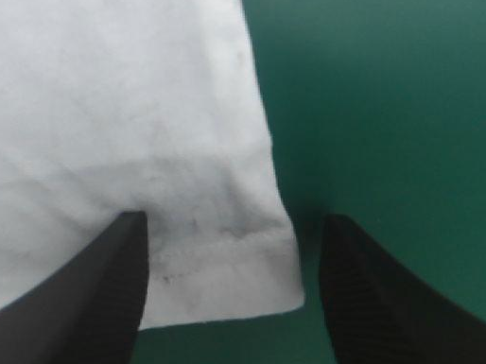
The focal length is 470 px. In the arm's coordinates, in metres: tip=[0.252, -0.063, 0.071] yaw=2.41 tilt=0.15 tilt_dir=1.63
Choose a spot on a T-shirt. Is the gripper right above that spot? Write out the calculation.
T-shirt: at (220, 278)
Going straight down, the gripper lands at: (233, 246)
Error right in the image ≈ -0.004 m
Error up in the image ≈ -0.010 m
Image right, in the arm's axes = (cos(yaw), sin(yaw)) = (cos(2.41), sin(2.41)) = (-0.744, 0.668)
Image up, in the arm's axes = (-sin(yaw), cos(yaw)) = (-0.668, -0.744)
Move = error right * image right + error up * image up = -0.004 * (-0.744, 0.668) + (-0.010) * (-0.668, -0.744) = (0.010, 0.005) m
New position = tip + move = (0.252, -0.063) + (0.010, 0.005) = (0.262, -0.058) m
Length of the move = sqrt(0.010^2 + 0.005^2) = 0.011 m
Lined up (within 0.02 m)? 0.011 < 0.02, so yes
